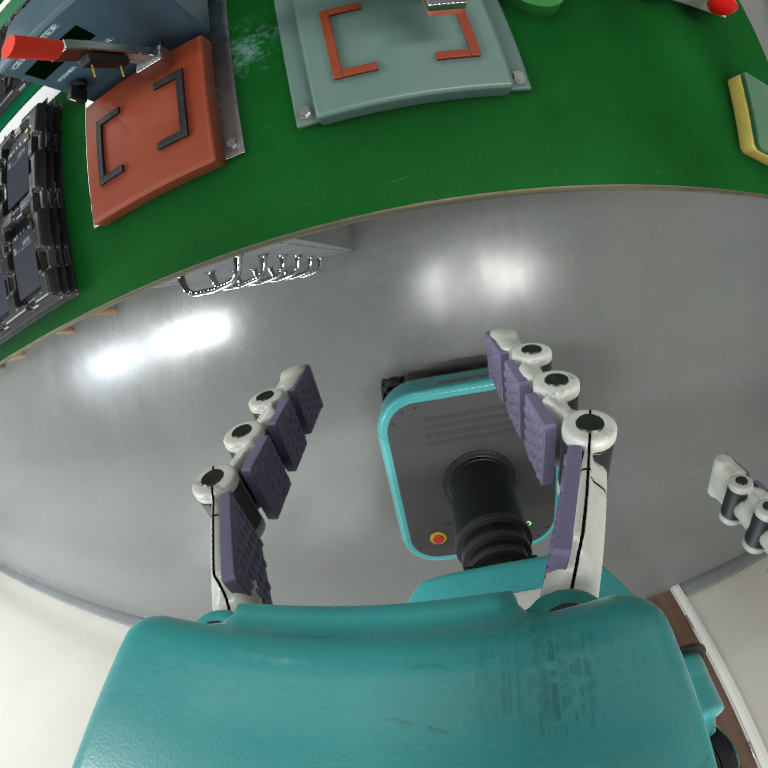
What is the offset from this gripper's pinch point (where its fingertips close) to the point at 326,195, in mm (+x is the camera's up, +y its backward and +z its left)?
(155, -124, 53)

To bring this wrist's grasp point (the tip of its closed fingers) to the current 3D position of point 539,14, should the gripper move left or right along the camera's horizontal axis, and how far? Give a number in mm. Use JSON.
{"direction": "right", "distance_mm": 133}

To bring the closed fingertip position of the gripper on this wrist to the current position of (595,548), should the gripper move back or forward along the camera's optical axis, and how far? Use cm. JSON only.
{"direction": "back", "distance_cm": 9.0}

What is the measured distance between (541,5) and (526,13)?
19 millimetres

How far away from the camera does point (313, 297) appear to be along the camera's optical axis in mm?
1049

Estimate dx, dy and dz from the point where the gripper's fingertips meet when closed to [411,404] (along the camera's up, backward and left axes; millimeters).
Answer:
(-48, -723, -58)

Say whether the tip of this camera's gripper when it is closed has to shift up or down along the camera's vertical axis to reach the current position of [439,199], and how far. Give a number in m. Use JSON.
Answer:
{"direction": "up", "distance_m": 0.148}

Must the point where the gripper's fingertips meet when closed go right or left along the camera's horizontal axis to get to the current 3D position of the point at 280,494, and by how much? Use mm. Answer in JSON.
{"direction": "left", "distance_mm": 40}

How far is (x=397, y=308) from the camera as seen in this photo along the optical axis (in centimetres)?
103.9

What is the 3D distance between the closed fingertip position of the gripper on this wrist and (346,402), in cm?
100.5

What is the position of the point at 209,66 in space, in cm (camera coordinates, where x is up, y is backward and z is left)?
(29.3, -22.5, 16.1)

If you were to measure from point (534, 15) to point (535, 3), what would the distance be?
17 millimetres

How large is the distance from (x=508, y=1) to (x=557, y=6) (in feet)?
0.148

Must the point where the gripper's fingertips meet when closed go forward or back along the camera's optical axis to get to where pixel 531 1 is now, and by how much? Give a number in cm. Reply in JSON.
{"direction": "forward", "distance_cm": 2.8}

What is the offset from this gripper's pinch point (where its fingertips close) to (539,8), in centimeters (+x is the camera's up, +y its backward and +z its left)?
(32.9, -3.3, -12.9)

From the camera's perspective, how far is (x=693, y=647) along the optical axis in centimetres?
25.9

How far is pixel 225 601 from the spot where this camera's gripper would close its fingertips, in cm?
10.4

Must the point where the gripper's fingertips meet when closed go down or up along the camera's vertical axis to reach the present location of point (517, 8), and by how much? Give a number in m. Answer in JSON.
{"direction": "up", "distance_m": 0.336}

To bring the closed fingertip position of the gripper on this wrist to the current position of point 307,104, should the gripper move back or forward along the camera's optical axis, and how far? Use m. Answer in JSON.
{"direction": "forward", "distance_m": 0.093}

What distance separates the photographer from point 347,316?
3.475ft
